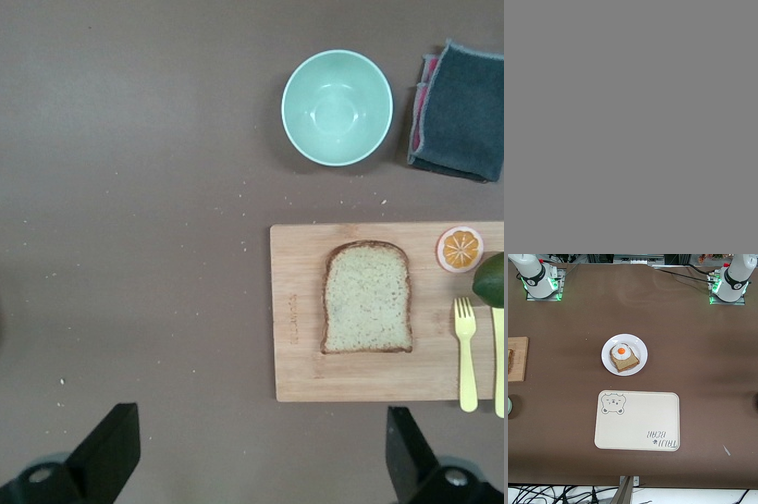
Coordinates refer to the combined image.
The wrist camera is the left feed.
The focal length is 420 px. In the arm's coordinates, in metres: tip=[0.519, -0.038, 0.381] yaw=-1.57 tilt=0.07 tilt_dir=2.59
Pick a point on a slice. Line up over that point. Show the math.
Slice: at (366, 296)
Spot straight below the gripper: (294, 258)
Error right in the image: about 0.089 m
Error up in the image: about -0.046 m
Image right, in the arm's axes = (cos(yaw), sin(yaw)) = (cos(-1.57), sin(-1.57)) = (0.001, -1.000)
Image up, in the arm's axes = (-sin(yaw), cos(yaw)) = (1.000, 0.001)
Move = error right * image right + error up * image up = 0.089 * (0.001, -1.000) + (-0.046) * (1.000, 0.001) = (-0.046, -0.089) m
New position = tip + move = (0.519, -0.038) + (-0.046, -0.089) = (0.473, -0.127) m
Length of the move = sqrt((-0.046)^2 + (-0.089)^2) = 0.100 m
Lined up already (within 0.02 m)? 0.100 >= 0.02, so no
